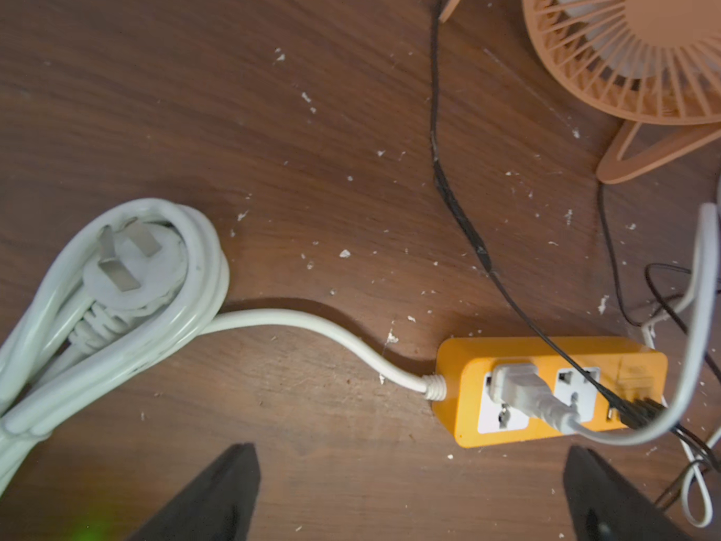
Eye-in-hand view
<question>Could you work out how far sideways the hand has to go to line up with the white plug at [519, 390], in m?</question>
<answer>0.06 metres right</answer>
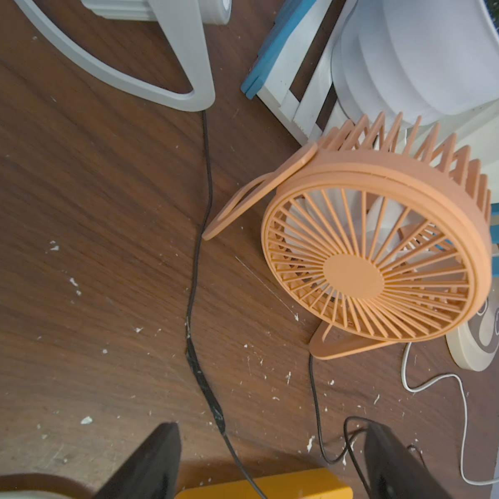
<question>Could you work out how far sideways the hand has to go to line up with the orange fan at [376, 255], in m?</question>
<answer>0.06 metres right</answer>
